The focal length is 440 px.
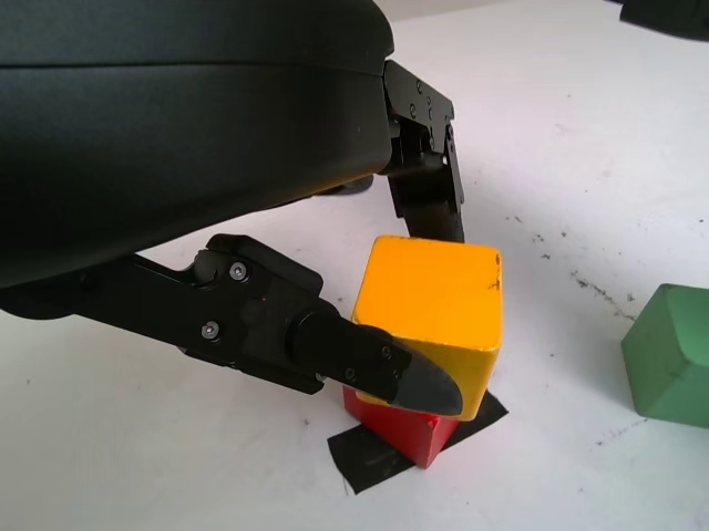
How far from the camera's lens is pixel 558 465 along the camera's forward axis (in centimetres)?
19.6

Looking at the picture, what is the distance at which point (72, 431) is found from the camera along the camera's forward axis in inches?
8.25

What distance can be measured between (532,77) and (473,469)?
374mm

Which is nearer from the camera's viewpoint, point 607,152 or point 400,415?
point 400,415

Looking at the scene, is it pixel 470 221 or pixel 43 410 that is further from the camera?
pixel 470 221

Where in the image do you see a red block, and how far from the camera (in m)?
[404, 430], 0.182 m

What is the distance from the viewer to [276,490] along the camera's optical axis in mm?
191

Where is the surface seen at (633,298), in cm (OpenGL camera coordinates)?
(16.6, -2.2, -25.6)

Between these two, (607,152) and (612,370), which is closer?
(612,370)

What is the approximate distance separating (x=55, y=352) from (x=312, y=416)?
0.148 meters

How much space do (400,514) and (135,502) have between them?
0.116 metres

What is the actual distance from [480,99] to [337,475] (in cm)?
34.0

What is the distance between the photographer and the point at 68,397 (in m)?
0.220

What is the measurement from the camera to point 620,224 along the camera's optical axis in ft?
0.963

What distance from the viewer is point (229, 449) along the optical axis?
204 millimetres

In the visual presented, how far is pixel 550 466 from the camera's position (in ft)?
0.641

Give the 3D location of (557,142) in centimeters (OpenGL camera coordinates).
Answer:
(16.7, 9.8, -35.3)

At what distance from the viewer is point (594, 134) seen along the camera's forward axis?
0.360 m
